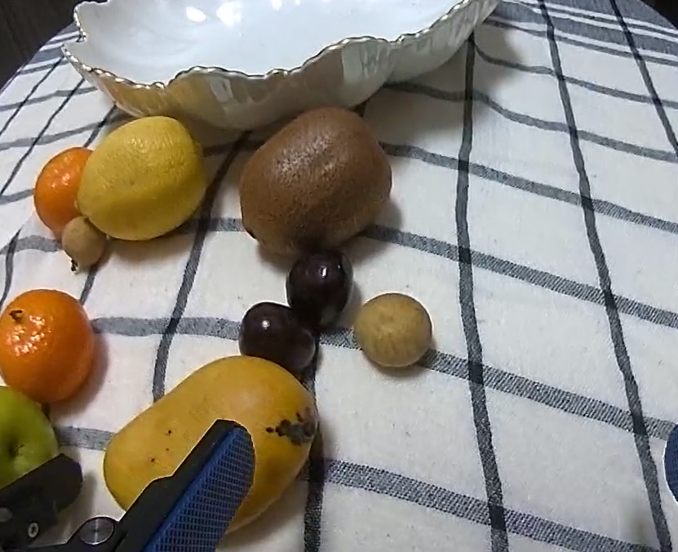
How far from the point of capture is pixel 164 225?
0.22 metres

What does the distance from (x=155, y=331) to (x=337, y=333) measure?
0.261ft

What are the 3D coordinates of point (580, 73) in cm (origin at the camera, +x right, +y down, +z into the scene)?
(14.5, -12.9, 27.0)

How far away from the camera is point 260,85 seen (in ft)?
0.66

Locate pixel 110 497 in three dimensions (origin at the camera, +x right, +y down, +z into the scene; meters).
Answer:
(-0.091, 0.080, 0.164)

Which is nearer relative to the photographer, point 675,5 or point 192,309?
point 192,309

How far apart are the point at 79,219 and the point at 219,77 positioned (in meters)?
0.10

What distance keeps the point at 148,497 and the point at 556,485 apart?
0.13 m

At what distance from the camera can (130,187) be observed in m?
0.20

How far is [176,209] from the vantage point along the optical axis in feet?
0.70

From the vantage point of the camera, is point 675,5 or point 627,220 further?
point 675,5

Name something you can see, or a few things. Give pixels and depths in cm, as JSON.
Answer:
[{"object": "cloth", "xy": [574, 286], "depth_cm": 18.7}, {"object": "mango", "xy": [193, 404], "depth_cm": 14.4}]

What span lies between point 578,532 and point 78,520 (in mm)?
181

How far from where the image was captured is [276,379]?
0.479ft

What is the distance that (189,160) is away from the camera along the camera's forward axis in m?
0.21

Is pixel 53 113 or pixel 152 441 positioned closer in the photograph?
pixel 152 441

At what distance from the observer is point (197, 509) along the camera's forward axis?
0.09 m

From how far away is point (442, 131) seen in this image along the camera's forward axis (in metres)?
0.25
